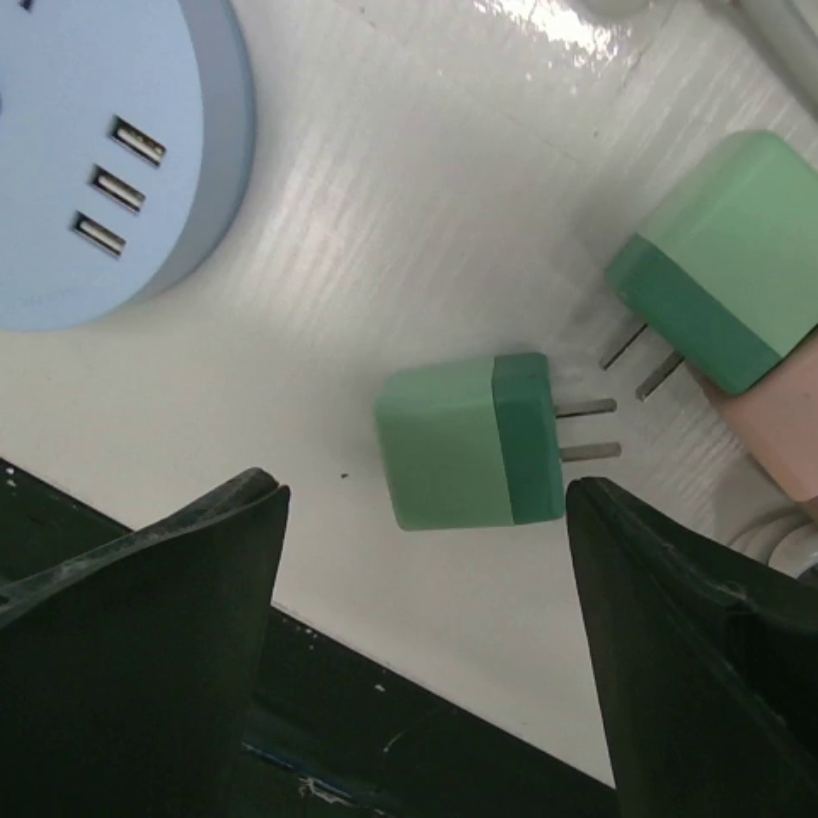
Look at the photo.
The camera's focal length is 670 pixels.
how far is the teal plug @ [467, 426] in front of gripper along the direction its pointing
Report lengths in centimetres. 2.0 cm
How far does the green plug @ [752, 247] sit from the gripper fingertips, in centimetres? 8.7 cm
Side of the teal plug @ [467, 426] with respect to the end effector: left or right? Right
